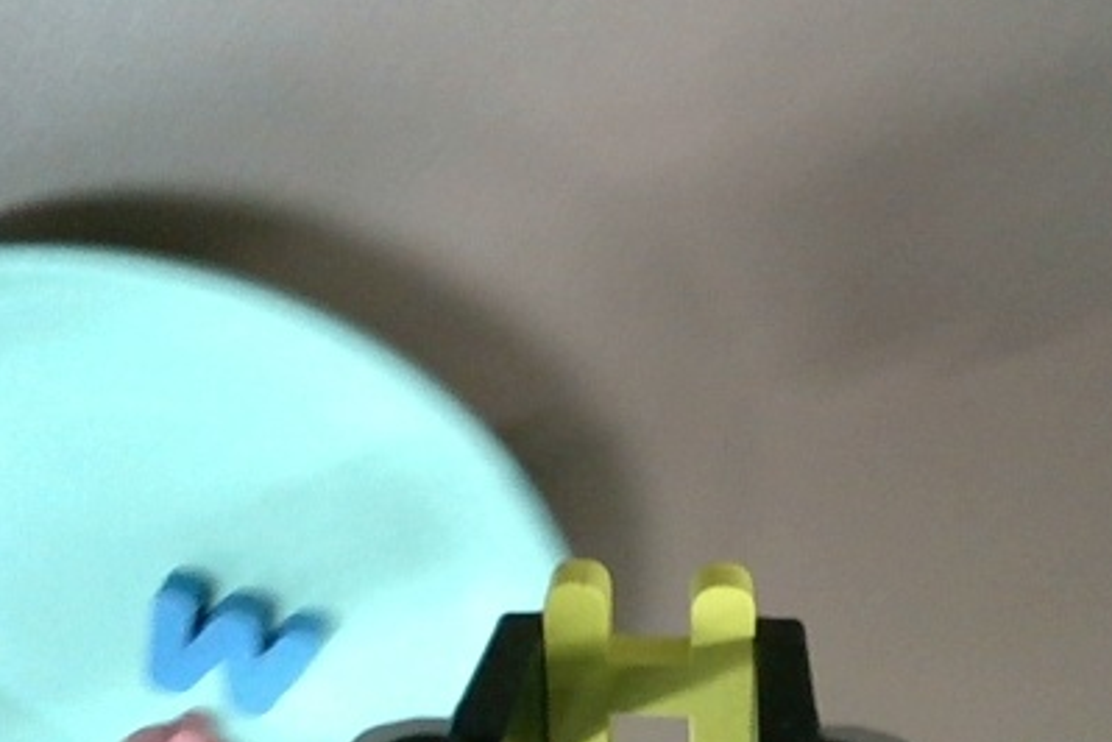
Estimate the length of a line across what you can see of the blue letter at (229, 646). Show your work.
Real size ≈ 3.8 cm
Edge pixels: (149, 621), (306, 670)
Size in the image = √((306 - 149)² + (670 - 621)²) = 164 px
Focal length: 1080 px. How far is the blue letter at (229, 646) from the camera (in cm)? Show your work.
Distance = focal length × real size / size in the image = 1080 × 3.8 / 164 = 25.0 cm
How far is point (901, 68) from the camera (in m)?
0.22
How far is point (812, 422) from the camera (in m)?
0.25
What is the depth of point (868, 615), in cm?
27.7
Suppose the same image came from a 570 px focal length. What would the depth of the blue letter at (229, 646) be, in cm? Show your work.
Distance = focal length × real size / size in the image = 570 × 3.8 / 164 = 13.2 cm
